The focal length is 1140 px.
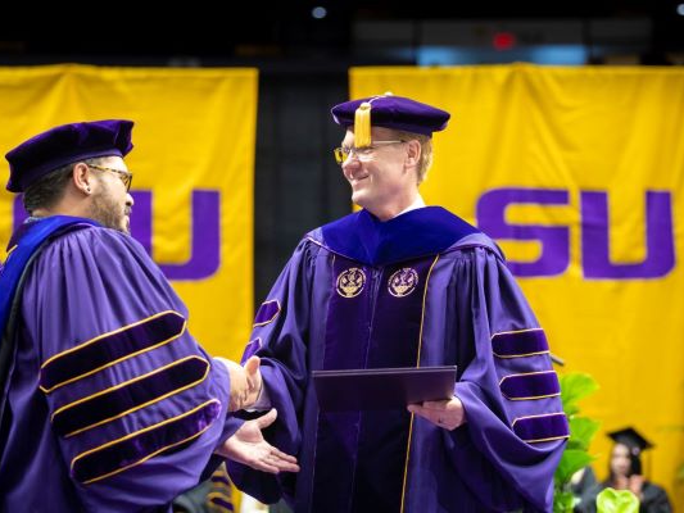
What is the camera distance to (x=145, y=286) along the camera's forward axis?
3091mm

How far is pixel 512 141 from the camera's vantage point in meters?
8.31

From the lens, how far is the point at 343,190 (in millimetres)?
8461

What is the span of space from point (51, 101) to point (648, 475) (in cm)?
521

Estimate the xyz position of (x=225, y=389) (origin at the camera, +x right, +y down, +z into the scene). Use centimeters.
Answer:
(-33, 38, 325)

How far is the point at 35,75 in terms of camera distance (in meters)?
8.27

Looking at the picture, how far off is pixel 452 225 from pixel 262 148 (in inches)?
190

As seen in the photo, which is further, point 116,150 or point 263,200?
point 263,200

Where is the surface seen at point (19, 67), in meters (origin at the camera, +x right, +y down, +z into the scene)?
(-2.39, -1.41, 8.41)

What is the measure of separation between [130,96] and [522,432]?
5.39 meters

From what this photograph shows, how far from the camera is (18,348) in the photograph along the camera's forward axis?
304cm

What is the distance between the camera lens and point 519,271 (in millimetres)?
8300

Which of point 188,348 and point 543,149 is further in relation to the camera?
point 543,149

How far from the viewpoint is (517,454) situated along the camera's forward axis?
3.54 m

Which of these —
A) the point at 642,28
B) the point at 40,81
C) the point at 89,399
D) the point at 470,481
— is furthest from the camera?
the point at 642,28

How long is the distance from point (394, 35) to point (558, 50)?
1460 mm

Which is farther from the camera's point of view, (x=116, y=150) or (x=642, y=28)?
(x=642, y=28)

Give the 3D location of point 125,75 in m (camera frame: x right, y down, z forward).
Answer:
(-1.58, -1.32, 8.26)

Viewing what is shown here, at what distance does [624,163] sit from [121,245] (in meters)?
5.94

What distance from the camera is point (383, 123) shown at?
3.81 meters

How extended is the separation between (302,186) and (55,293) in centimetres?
555

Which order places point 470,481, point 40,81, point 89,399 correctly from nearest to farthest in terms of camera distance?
1. point 89,399
2. point 470,481
3. point 40,81

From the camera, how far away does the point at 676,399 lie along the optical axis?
8.43m
